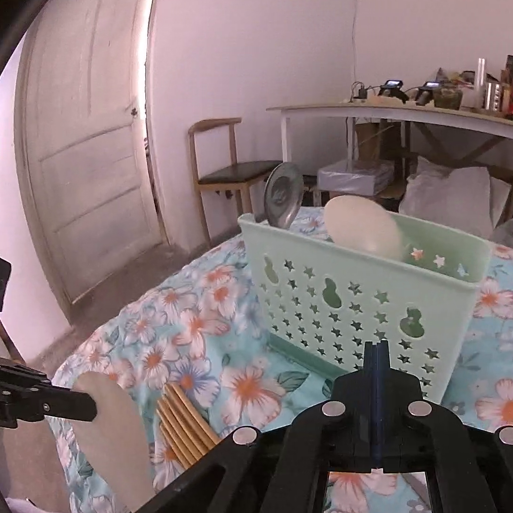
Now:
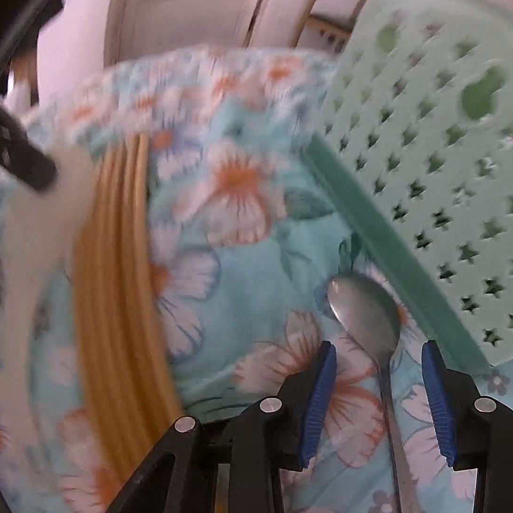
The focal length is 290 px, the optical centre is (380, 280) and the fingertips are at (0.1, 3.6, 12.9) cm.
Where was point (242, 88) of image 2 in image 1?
[207, 320]
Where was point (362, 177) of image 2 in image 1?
[311, 349]
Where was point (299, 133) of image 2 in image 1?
[260, 333]
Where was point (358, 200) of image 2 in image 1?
[316, 360]
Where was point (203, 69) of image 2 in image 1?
[171, 315]
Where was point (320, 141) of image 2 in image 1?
[276, 335]
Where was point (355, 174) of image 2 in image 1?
[306, 348]
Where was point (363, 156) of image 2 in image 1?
[303, 339]
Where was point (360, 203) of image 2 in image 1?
[319, 361]
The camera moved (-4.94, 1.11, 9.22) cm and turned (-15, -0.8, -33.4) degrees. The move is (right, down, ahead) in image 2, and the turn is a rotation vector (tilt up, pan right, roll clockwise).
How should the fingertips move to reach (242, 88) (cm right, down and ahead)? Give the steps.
Same point in image 1: (207, 320)
Lens distortion: too large to triangulate
Depth by eye ≈ 15.3 cm
Right of the camera ≈ -9.6 cm
Down from the camera ≈ -13.5 cm
Offset = (right, down, depth) - fingertips = (-9.6, -13.5, 15.3) - (0.1, 3.6, 12.9) = (-9.7, -17.1, 2.4) cm
Would the fingertips close on that exact spot? no
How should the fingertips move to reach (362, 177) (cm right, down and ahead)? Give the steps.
Same point in image 1: (311, 349)
Lens distortion: too large to triangulate
Depth by eye ≈ 13.8 cm
Right of the camera ≈ -0.9 cm
Down from the camera ≈ -5.1 cm
Offset = (right, down, depth) - fingertips = (-0.9, -5.1, 13.8) - (0.1, 3.6, 12.9) = (-1.0, -8.7, 0.9) cm
Would the fingertips close on that exact spot? no
